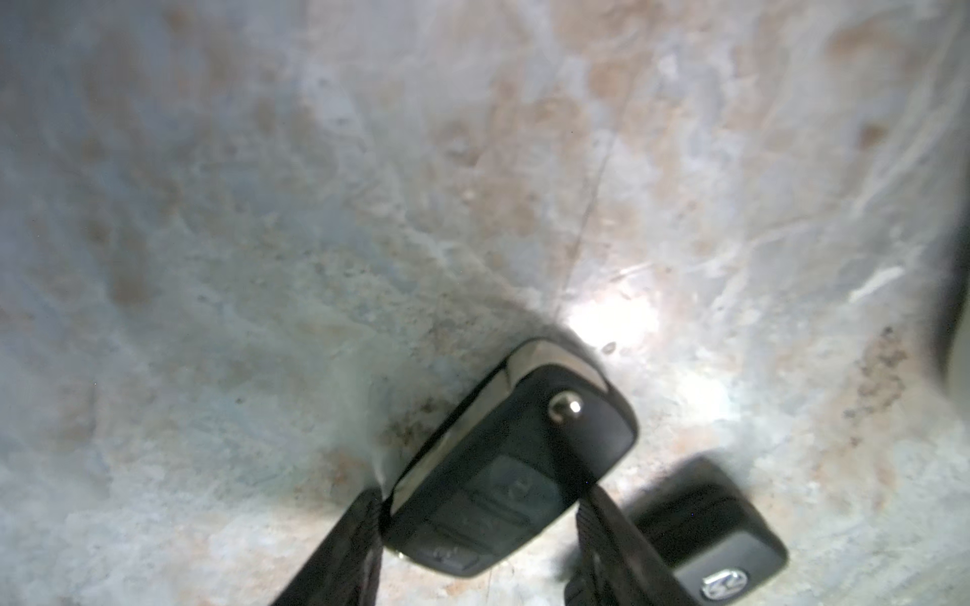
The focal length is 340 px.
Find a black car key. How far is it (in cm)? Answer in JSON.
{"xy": [540, 430], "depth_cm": 6.9}
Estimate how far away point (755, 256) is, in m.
0.071
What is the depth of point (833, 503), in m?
0.107
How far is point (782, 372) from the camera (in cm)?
8.4
